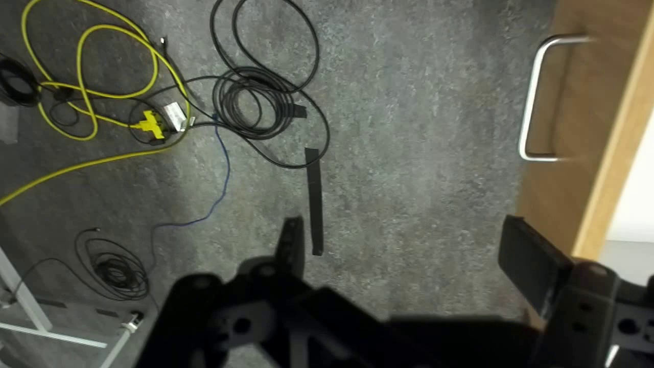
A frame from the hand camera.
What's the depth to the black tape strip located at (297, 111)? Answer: Roughly 1193 mm
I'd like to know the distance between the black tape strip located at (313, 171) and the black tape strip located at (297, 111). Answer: Roughly 225 mm
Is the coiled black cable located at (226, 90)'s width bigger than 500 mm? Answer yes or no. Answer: No
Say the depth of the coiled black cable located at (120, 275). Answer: Roughly 1850 mm
